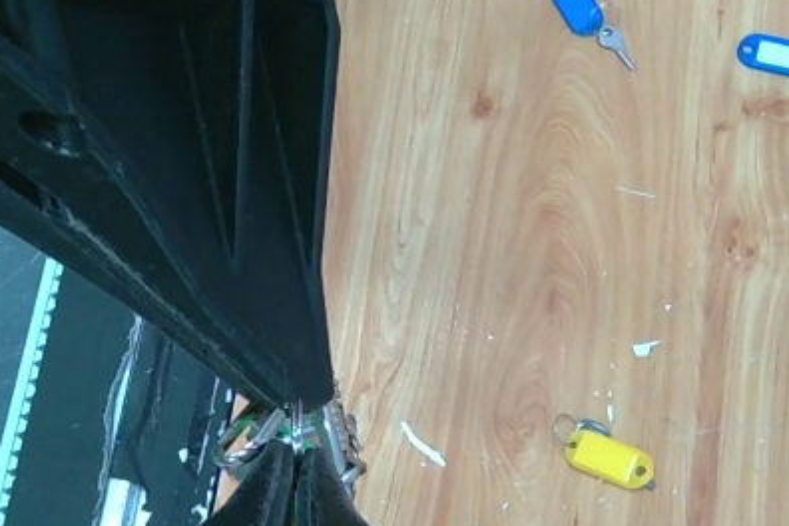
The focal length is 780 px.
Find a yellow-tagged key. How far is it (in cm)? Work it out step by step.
Location: (596, 451)
Edges: (557, 431), (651, 478)
Apparent size = sqrt((651 - 557)^2 + (478 - 431)^2) = 105 px
Physical size: about 5.6 cm
Distance = focal length * physical size / apparent size = 780 * 5.6 / 105 = 41.6 cm
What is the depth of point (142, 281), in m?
0.129
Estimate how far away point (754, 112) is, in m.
0.461
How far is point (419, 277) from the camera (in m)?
0.456
